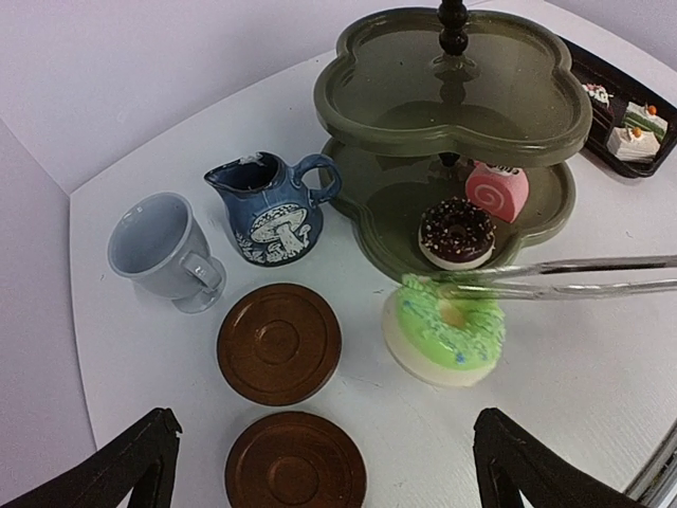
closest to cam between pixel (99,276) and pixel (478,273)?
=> I'd say pixel (478,273).
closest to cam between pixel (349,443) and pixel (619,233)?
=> I'd say pixel (349,443).
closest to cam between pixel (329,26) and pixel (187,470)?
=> I'd say pixel (187,470).
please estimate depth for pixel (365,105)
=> The camera is 256 millimetres from pixel (365,105).
